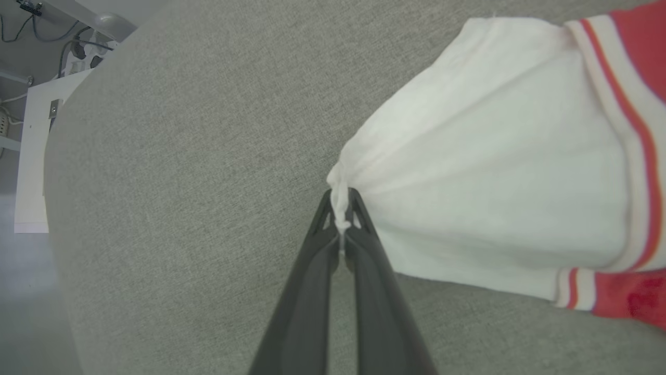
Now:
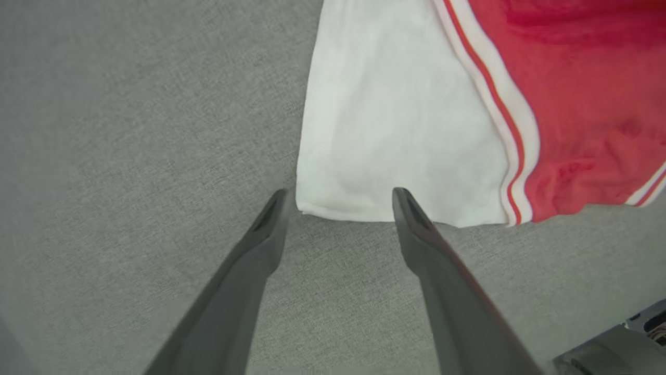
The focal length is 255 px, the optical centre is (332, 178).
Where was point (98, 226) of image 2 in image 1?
[197, 312]
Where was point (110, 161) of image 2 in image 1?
[220, 247]
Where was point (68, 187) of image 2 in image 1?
[176, 267]
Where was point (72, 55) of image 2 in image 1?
[199, 142]
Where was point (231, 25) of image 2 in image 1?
[356, 119]
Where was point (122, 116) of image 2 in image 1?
[238, 204]
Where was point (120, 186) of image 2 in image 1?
[227, 274]
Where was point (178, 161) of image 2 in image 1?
[288, 256]
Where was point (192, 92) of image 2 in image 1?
[310, 185]
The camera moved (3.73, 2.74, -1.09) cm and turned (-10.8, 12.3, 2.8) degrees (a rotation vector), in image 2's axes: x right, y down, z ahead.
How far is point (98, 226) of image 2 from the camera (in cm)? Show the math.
In image 1: (197, 312)
Lens distortion: too large to triangulate
Depth by eye: about 15.3 cm
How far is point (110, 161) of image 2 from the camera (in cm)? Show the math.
In image 1: (220, 247)
Lens distortion: too large to triangulate
Depth by eye: about 14.7 cm
